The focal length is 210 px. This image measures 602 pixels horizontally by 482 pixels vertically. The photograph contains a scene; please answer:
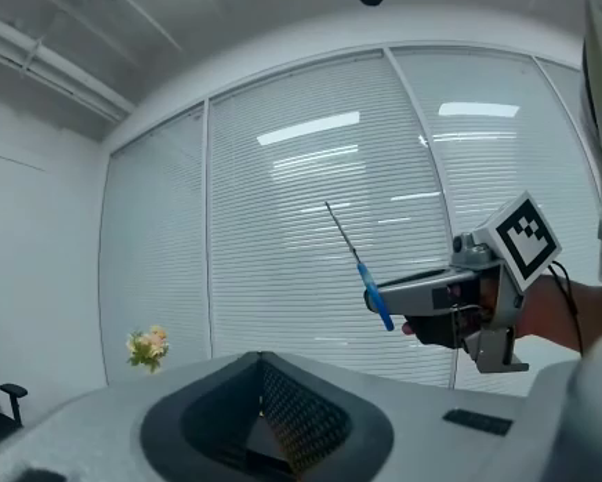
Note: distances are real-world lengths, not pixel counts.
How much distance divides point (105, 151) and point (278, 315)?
2.14 metres

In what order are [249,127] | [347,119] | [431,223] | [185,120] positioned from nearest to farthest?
[431,223], [347,119], [249,127], [185,120]

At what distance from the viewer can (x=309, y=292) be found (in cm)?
87.2

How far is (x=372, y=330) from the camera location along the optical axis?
80.4 cm

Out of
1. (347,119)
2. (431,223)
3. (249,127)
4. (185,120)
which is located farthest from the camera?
(185,120)

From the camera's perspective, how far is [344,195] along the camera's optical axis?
907mm

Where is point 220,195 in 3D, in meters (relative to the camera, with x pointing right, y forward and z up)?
(-0.415, 1.021, 0.244)

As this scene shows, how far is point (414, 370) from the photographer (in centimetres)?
74.2

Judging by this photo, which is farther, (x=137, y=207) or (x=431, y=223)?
(x=137, y=207)

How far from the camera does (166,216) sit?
3.526 feet

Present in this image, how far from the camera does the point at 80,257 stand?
1.10 metres

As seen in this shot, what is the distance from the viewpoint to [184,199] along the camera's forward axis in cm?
106.1

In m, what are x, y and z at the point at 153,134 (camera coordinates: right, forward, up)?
(-1.063, 1.227, 0.830)

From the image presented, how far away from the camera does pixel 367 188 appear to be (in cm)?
89.4

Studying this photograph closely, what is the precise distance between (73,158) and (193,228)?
5.140ft

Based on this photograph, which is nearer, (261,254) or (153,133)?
(261,254)

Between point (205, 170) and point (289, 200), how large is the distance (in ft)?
1.70

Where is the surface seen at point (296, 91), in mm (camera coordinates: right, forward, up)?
(3, 1036, 828)

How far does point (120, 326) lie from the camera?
1048mm

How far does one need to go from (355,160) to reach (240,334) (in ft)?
3.13

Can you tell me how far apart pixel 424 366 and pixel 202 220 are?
1.22 meters

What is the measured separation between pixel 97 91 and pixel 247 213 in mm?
1715

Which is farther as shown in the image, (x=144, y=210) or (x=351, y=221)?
(x=144, y=210)
